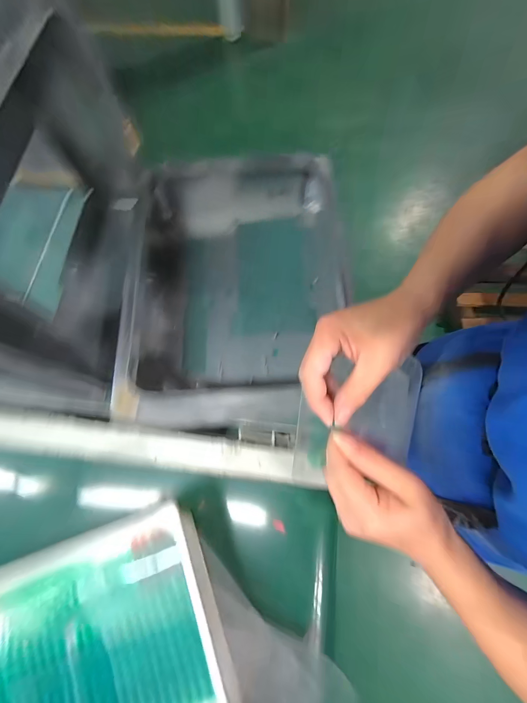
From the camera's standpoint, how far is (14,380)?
460mm

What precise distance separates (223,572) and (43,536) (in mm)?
561

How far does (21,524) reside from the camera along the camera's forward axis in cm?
66.7

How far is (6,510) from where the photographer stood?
67.2 centimetres

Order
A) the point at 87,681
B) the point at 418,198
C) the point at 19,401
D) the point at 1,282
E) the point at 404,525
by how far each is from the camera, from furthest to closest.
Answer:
the point at 418,198
the point at 1,282
the point at 19,401
the point at 87,681
the point at 404,525

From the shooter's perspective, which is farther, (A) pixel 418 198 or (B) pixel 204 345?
(A) pixel 418 198

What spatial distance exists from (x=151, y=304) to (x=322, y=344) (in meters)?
0.405

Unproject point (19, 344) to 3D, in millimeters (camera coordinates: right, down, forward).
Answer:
(-395, -11, 450)

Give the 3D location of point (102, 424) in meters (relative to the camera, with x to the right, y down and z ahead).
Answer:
(-0.268, 0.122, 0.463)

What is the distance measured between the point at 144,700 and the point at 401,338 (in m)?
0.532

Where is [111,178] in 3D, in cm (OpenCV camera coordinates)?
(-32.4, -36.8, 59.1)

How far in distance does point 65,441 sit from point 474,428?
0.584 meters

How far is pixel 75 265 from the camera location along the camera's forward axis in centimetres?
59.4

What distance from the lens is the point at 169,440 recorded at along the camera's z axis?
44.9 centimetres

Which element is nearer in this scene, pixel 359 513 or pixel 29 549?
pixel 359 513

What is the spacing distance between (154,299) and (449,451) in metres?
0.509

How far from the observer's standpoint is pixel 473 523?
0.322m

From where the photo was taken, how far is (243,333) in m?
0.522

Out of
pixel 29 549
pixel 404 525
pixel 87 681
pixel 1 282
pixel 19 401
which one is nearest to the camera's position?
pixel 404 525

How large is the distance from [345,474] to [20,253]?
2.284ft

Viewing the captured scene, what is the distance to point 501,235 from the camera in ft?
0.778

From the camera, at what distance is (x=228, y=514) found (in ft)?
1.426

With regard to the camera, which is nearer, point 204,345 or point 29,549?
point 204,345
